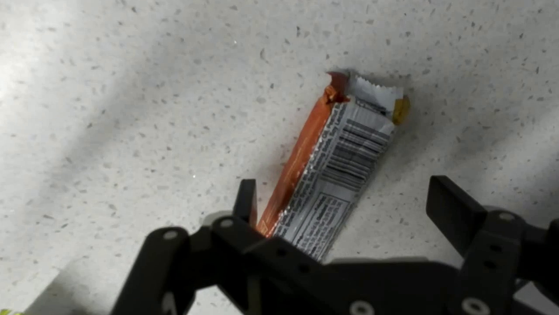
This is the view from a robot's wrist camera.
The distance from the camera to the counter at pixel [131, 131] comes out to 15.9cm.
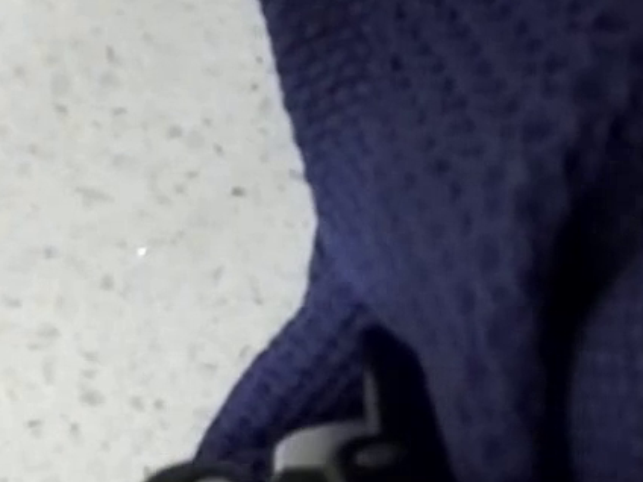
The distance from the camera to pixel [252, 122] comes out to 18.3cm.
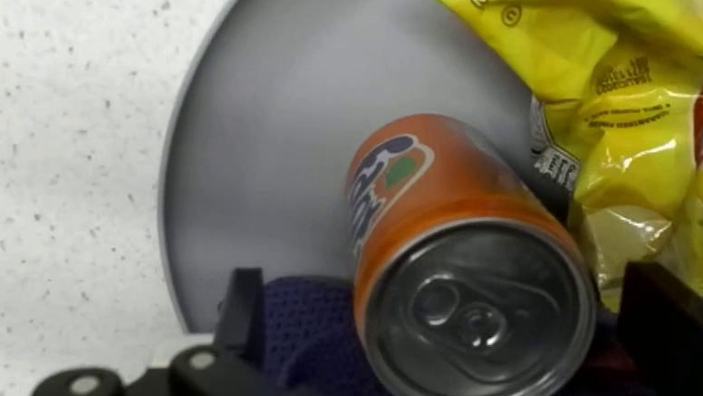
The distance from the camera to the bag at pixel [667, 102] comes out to 21.6cm.
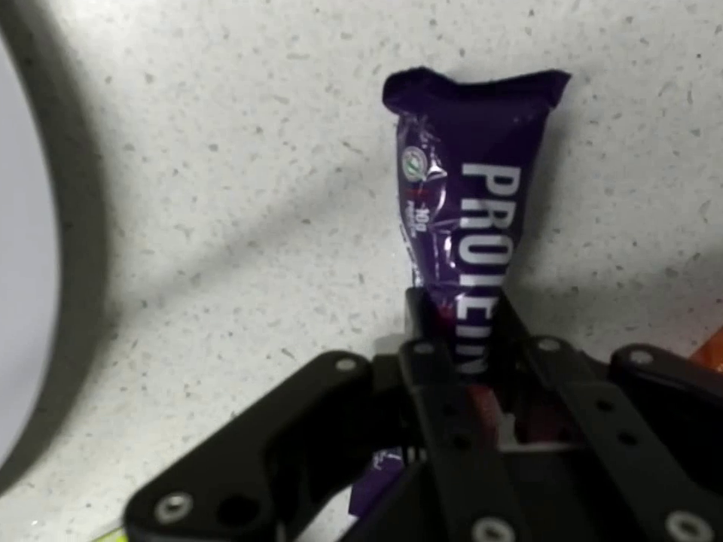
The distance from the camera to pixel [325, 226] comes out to 17.1cm.
